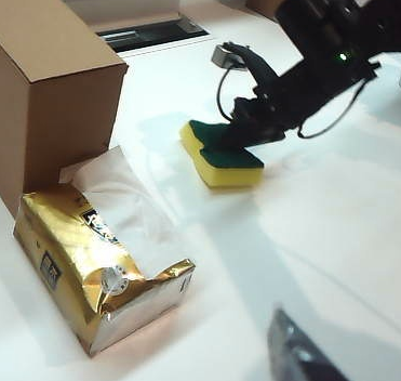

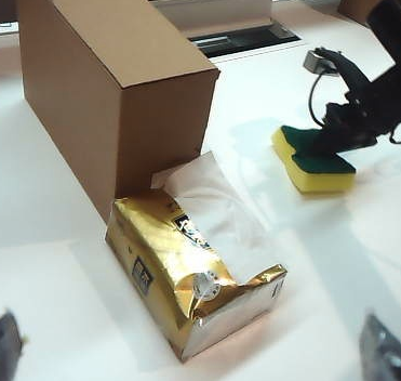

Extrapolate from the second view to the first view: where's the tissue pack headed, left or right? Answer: Left.
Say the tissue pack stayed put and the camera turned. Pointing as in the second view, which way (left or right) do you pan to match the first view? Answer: Right.
